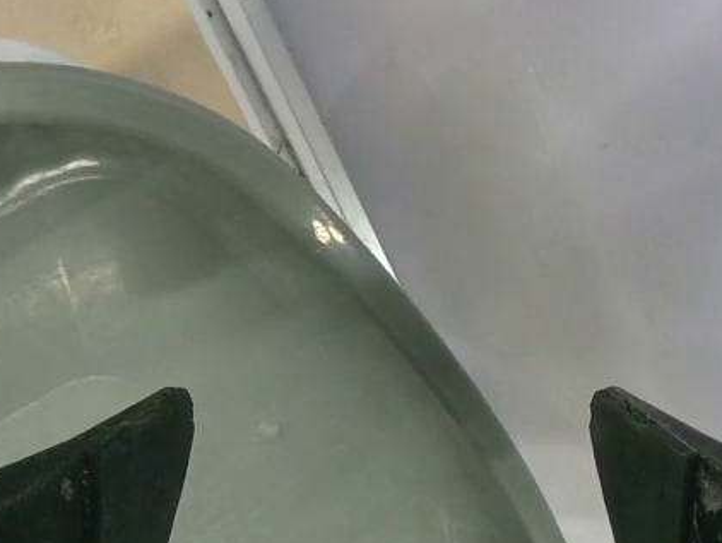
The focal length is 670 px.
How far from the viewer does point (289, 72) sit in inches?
14.80

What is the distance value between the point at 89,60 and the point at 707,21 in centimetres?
28.5

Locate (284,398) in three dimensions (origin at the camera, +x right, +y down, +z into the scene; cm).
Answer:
(-2.5, 4.1, 21.7)

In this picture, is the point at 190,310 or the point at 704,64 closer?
the point at 704,64

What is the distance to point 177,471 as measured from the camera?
5.44 inches

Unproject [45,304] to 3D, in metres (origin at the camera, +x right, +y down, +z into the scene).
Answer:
(-0.090, 0.010, 0.195)

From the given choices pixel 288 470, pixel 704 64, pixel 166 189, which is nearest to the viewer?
pixel 704 64

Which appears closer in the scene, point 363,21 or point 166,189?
point 166,189

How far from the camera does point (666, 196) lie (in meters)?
0.19

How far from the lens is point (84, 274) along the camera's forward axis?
19.6 centimetres

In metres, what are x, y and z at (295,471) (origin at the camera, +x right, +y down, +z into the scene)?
(-0.023, 0.069, 0.227)

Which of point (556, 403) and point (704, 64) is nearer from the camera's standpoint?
point (704, 64)

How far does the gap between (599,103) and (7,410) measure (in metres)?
0.19

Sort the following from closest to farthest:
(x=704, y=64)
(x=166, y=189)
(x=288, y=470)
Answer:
(x=704, y=64)
(x=166, y=189)
(x=288, y=470)

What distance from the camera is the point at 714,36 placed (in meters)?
0.15

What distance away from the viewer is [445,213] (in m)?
0.31

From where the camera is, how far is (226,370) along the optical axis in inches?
8.35

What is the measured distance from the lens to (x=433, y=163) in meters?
0.30

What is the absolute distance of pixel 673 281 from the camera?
0.20 metres

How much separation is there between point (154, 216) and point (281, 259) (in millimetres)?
37

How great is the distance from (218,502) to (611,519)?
0.470 ft

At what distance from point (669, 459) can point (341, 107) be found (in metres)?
0.28

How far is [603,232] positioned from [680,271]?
0.03m
